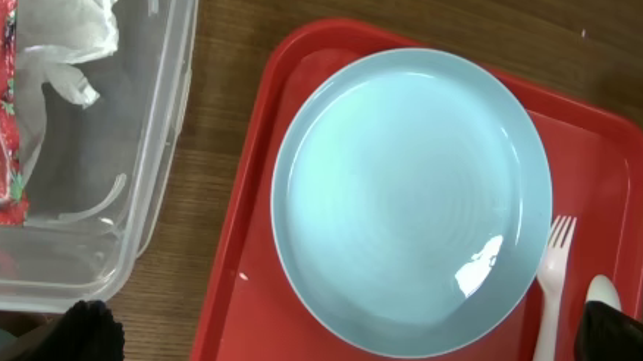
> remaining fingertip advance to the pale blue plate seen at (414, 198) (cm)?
Roughly 19.1 centimetres
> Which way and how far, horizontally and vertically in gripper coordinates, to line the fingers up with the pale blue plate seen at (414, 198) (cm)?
4.2 centimetres right and 8.5 centimetres down
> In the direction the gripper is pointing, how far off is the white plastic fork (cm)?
Roughly 18.9 centimetres
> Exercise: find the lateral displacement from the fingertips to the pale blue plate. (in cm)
4.2 centimetres right
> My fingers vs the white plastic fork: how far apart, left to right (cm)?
14.0 centimetres right
